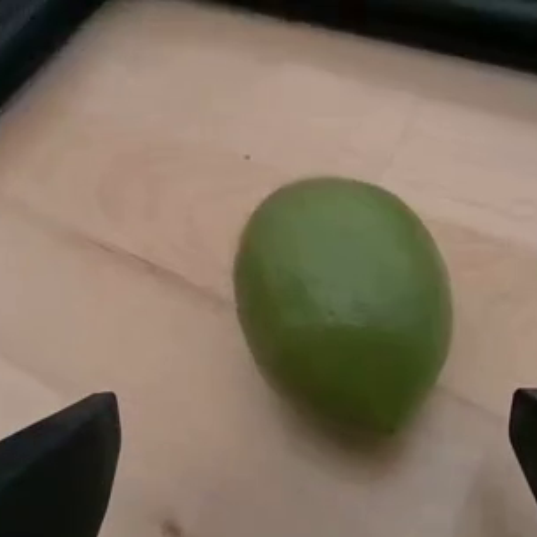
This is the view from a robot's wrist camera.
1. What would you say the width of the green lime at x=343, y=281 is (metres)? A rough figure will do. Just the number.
0.05
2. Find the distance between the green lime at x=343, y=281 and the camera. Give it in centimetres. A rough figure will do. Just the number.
11
